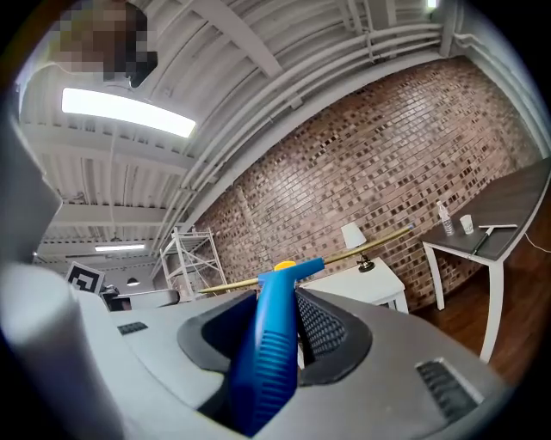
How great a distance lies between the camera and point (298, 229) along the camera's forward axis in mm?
1337

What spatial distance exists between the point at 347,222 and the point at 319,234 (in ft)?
0.929

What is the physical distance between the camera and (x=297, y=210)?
1348mm

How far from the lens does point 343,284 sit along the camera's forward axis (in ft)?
2.789

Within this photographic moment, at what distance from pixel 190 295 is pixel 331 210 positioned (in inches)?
78.75

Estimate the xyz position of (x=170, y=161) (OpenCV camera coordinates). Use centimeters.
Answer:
(-149.9, -82.6, 144.0)

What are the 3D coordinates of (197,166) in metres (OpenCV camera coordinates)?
(-1.064, -0.725, 1.506)

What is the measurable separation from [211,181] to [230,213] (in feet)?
2.383

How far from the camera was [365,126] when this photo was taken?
0.999 meters

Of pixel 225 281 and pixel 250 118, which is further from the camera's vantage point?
pixel 225 281

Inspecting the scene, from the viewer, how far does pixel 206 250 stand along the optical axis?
2176 millimetres

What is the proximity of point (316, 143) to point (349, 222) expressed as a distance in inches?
35.68

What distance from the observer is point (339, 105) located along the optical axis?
1.118 m

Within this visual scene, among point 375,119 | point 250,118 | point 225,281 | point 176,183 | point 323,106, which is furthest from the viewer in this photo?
point 176,183

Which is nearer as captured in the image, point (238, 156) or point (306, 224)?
point (306, 224)

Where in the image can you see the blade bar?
(344, 255)

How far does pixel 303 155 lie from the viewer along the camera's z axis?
1.333 m

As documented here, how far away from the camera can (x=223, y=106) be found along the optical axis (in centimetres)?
130.0
